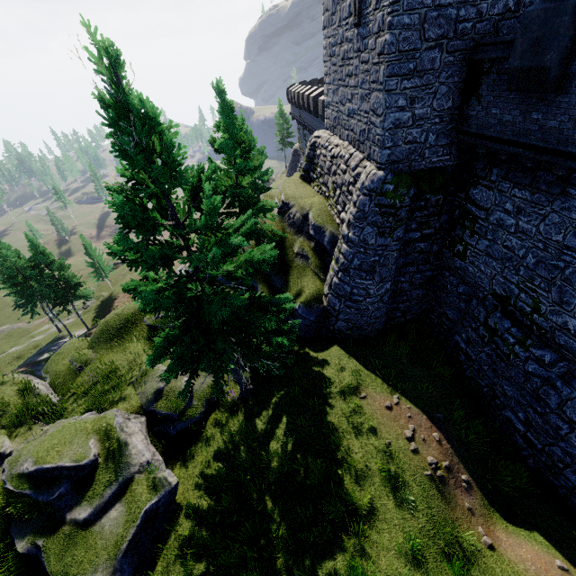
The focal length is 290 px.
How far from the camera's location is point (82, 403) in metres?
13.7

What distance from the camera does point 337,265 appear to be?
558 inches

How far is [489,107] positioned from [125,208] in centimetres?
1170

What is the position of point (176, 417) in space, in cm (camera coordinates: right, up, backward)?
(-481, -559, -1246)

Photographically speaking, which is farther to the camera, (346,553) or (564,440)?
(564,440)

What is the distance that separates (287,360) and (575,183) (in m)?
10.3

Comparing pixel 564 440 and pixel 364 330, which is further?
pixel 364 330

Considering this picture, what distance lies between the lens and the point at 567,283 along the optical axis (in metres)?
8.97

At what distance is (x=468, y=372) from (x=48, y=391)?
21.2 m

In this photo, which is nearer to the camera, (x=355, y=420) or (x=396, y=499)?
(x=396, y=499)

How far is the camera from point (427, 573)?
7.62 m

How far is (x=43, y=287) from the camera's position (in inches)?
1265

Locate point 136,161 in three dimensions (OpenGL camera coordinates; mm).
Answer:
(-3223, 2688, -6121)

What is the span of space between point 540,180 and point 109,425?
56.0 feet

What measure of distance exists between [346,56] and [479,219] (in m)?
9.61

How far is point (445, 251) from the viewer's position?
1416cm

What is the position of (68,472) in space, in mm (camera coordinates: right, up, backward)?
(-7485, -6317, -9836)

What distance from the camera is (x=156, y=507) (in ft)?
31.6

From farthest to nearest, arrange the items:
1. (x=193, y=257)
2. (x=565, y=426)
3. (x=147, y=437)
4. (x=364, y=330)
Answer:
(x=364, y=330) > (x=147, y=437) > (x=565, y=426) > (x=193, y=257)

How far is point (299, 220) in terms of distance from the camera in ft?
59.3

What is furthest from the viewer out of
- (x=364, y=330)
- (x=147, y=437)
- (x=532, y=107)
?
(x=364, y=330)

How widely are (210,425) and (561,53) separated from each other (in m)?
16.6

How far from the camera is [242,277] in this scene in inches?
350
